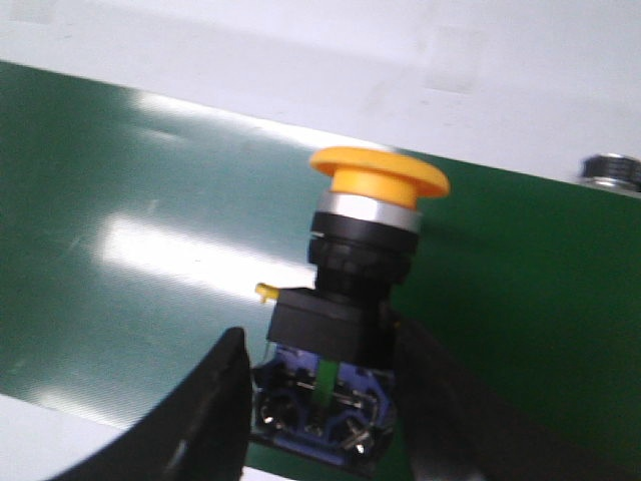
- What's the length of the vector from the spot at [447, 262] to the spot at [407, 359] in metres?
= 0.12
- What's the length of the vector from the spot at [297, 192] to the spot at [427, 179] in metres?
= 0.12
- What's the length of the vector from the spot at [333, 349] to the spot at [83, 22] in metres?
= 0.31
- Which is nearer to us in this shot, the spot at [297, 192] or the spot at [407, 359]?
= spot at [407, 359]
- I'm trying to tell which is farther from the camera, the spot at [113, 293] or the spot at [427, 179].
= spot at [113, 293]
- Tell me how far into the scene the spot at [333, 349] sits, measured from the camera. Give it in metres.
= 0.11
